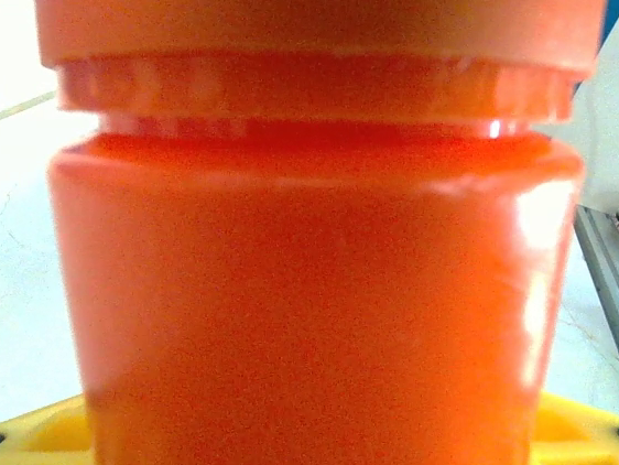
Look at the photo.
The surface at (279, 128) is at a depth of 0.046 m.
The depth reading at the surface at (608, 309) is 0.445 m.
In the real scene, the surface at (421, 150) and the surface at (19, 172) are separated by 0.498 m, point to point.
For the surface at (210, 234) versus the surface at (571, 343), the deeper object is the surface at (571, 343).
